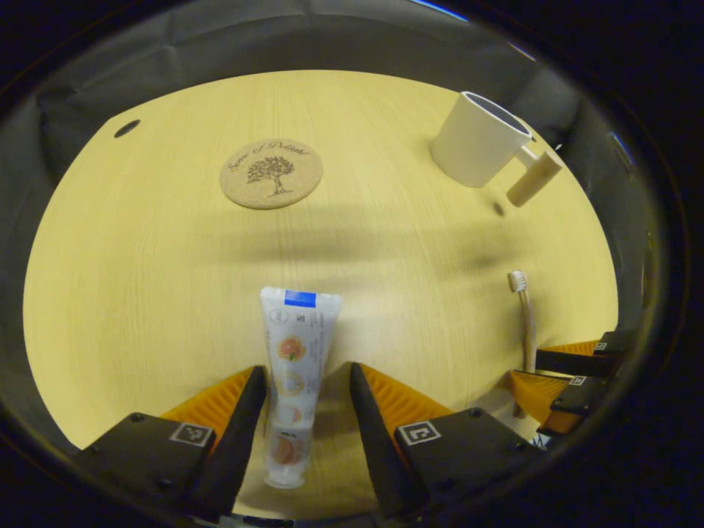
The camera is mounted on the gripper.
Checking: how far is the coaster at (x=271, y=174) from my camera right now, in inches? approximately 7.7 inches
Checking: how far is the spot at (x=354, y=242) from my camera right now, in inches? approximately 7.3 inches
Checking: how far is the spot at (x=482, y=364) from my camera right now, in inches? approximately 6.7 inches
